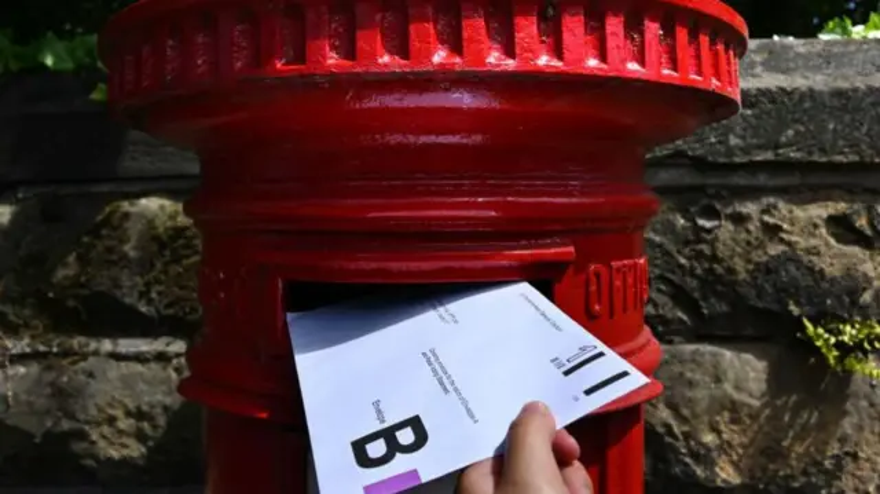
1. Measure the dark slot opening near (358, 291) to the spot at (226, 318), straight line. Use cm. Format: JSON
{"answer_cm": 12.6}
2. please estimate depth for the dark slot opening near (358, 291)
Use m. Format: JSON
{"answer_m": 1.227}
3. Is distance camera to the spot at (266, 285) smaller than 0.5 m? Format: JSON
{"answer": false}
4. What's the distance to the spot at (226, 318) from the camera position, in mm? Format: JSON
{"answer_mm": 1167}
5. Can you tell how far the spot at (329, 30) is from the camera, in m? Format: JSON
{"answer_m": 0.985}
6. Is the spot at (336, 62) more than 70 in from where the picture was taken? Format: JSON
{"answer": false}
